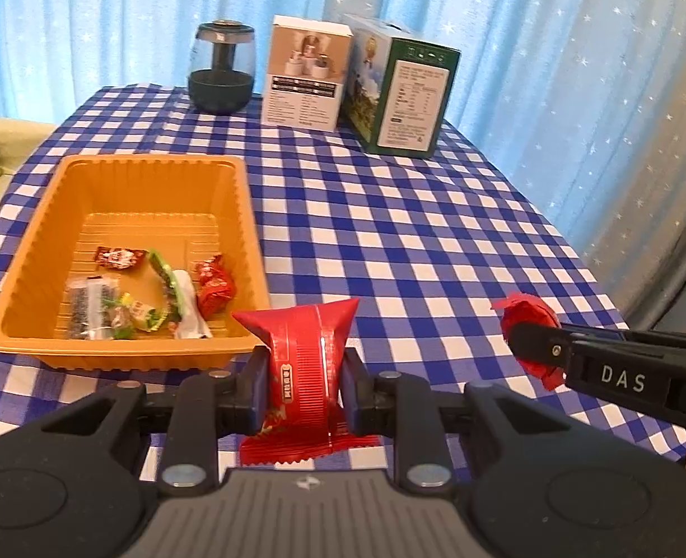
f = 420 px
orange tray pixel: [37, 258]
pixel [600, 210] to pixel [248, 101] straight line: 109.0 cm
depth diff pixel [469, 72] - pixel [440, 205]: 27.0 cm
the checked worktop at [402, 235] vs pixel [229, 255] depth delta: 12.9 cm
